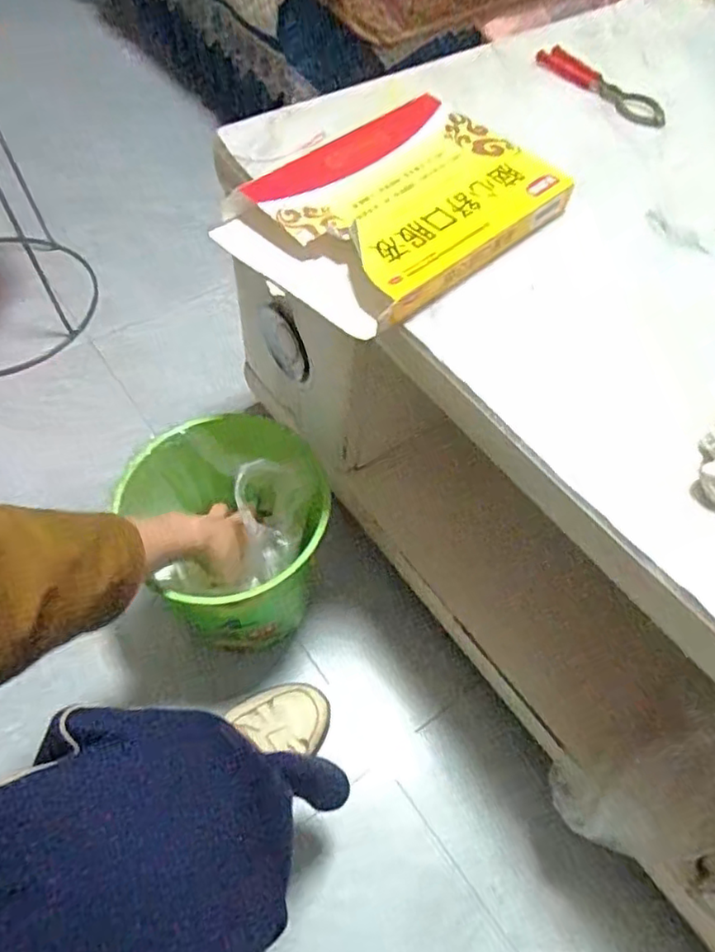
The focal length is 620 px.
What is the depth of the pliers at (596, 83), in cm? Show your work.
Edges: (537, 52), (664, 123)
True size parallel to the image plane ≈ 16.2 cm
Size in the image = √((664 − 537)² + (123 − 52)²) = 145 px
Depth = focal length × true size ÷ size in the image = 620 × 16.2 ÷ 145 = 69.3 cm
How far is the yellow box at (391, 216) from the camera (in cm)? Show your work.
Edges: (210, 234), (571, 180)
True size parallel to the image plane ≈ 31.4 cm
Size in the image = √((571 − 210)² + (234 − 180)²) = 365 px
Depth = focal length × true size ÷ size in the image = 620 × 31.4 ÷ 365 = 53.3 cm
